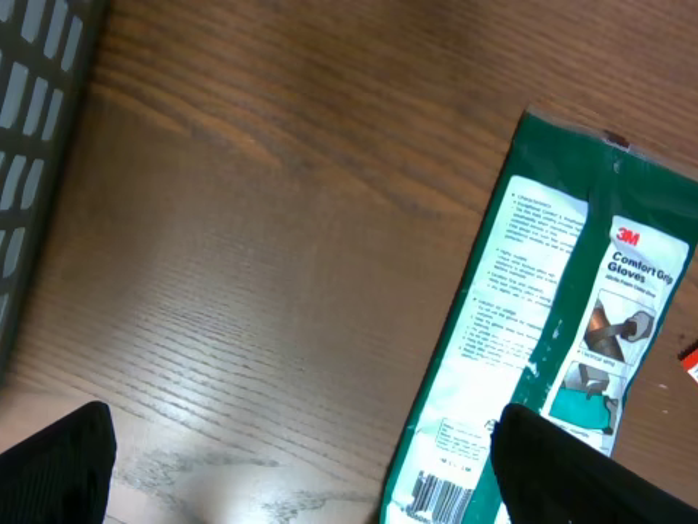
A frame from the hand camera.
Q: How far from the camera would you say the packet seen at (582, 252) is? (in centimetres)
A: It's roughly 29.0 cm from the lens.
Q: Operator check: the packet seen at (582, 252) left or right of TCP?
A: Looks like right.
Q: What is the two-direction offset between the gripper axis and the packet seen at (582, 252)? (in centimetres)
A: Move the gripper 17.4 cm to the right and 5.0 cm down.
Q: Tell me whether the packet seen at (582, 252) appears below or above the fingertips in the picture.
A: The packet seen at (582, 252) appears above the fingertips in the picture.
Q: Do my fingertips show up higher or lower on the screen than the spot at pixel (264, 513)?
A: The fingertips are higher in the camera image.
